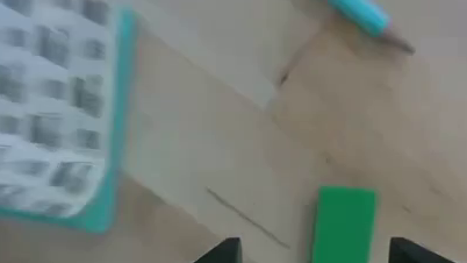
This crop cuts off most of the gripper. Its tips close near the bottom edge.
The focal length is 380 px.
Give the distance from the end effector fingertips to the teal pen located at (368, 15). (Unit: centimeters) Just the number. 7.5
